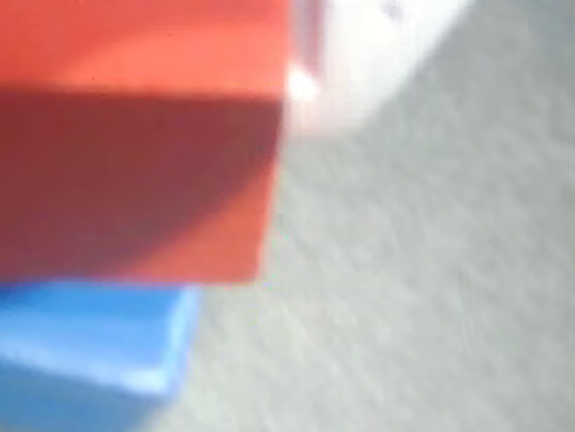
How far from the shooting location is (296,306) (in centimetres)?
11.5

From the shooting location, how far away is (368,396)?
0.114 m

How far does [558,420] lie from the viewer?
115 mm

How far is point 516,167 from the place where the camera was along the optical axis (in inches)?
4.79

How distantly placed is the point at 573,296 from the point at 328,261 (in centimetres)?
2.1

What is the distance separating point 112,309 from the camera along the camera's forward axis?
0.097 m

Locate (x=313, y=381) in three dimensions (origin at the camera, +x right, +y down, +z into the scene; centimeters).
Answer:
(0.2, 1.3, 11.3)

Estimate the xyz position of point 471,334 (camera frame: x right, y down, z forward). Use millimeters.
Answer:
(15, 10, 116)

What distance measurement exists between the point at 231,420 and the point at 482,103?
3.5 centimetres

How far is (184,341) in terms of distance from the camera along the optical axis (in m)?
0.099

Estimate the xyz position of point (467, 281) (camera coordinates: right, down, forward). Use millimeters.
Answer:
(15, 5, 118)

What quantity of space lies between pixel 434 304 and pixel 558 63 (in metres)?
0.025

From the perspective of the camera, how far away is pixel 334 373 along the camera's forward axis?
0.114 metres

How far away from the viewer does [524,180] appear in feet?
0.398

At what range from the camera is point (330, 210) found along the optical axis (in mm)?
118
